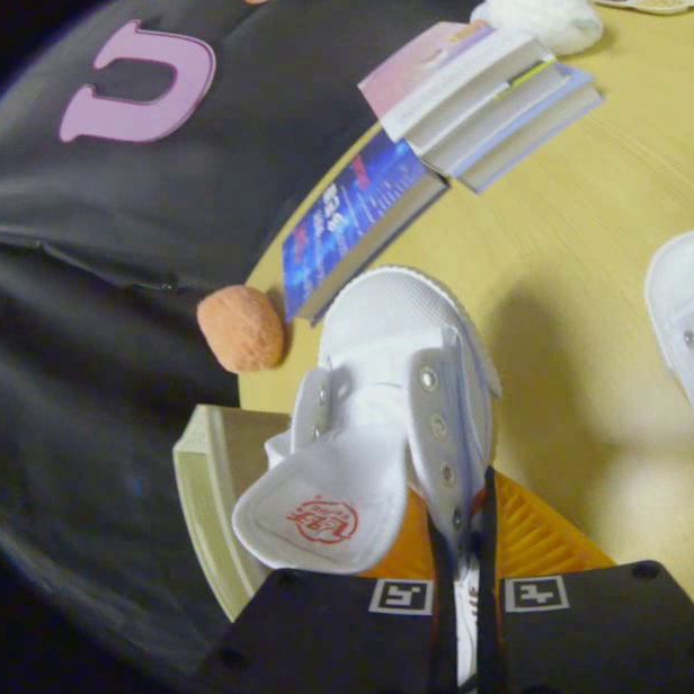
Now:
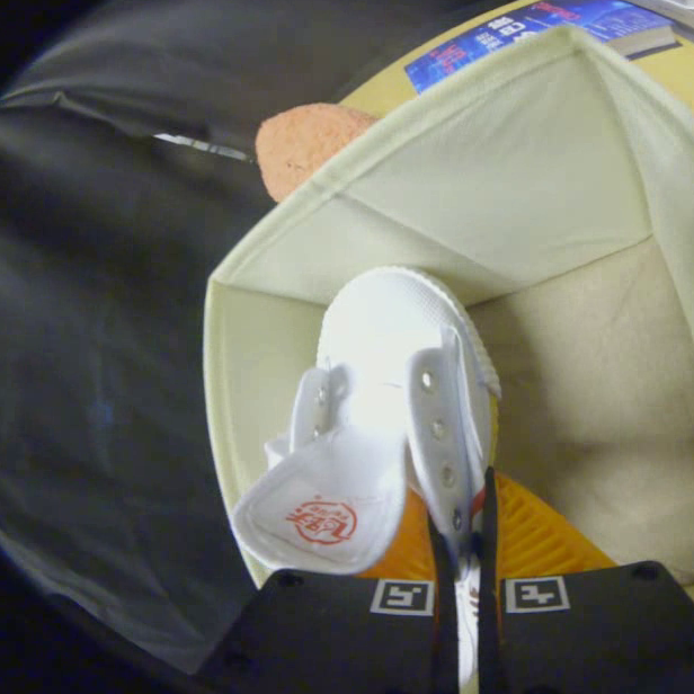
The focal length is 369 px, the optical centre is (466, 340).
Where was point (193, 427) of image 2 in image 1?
hidden
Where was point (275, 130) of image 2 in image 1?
[207, 314]
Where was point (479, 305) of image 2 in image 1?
hidden
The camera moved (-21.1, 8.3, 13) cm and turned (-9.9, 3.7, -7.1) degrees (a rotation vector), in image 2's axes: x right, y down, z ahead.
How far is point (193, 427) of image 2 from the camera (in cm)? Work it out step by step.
In image 1: hidden, so can't triangulate
Estimated depth ≈ 39.5 cm
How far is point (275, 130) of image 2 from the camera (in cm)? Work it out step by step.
In image 1: (207, 314)
Lens distortion: too large to triangulate
Estimated depth ≈ 29.3 cm
